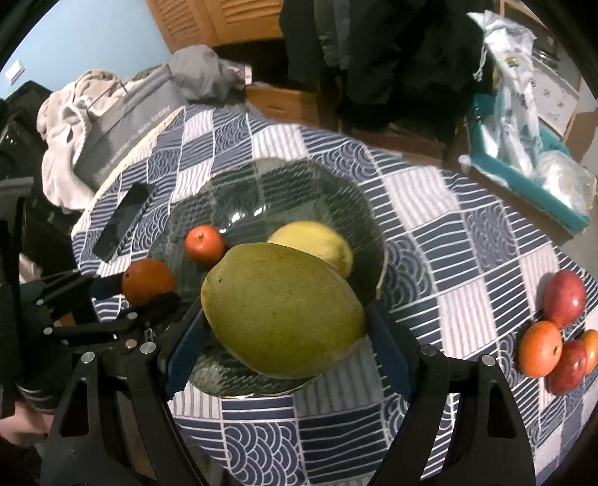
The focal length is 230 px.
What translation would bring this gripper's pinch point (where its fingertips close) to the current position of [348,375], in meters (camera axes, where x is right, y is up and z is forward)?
(0.047, -0.071, 0.031)

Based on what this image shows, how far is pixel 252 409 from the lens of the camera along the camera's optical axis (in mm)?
167

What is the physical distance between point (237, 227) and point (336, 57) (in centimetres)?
44.7

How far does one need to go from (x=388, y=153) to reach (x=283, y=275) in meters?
0.235

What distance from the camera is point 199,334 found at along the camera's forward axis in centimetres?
9.1

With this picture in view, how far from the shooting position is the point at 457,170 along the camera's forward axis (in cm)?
36.0

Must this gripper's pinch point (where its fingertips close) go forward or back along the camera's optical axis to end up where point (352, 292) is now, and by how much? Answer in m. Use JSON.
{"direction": "back", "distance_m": 0.029}

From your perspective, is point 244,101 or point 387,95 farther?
point 244,101

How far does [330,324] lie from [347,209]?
0.490 feet

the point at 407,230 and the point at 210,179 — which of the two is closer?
the point at 407,230

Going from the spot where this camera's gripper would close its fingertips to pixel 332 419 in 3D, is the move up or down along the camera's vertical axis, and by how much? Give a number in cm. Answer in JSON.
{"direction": "down", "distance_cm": 10.7}

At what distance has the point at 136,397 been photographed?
4.6 cm

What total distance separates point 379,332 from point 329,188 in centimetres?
18.1

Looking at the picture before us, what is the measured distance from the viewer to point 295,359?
0.084m

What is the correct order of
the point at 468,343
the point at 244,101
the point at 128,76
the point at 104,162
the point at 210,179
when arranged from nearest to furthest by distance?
the point at 468,343 → the point at 210,179 → the point at 104,162 → the point at 128,76 → the point at 244,101

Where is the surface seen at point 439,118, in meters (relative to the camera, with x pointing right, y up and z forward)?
(0.402, 0.331, 0.456)

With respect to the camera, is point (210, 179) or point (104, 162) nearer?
point (210, 179)

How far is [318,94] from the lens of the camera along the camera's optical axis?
0.620 metres

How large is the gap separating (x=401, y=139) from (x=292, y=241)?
615 mm

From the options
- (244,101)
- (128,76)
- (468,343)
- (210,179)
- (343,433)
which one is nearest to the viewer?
(343,433)

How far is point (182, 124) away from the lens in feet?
1.345

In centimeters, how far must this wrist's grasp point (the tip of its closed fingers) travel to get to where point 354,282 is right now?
7.5

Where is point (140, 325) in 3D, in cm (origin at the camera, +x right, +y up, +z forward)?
(-9.3, -5.2, 11.5)

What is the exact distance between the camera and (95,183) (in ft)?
1.245

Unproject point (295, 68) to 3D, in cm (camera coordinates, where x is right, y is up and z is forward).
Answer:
(1.7, 43.9, 46.6)

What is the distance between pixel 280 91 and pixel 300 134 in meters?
0.536

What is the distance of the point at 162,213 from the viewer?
311 millimetres
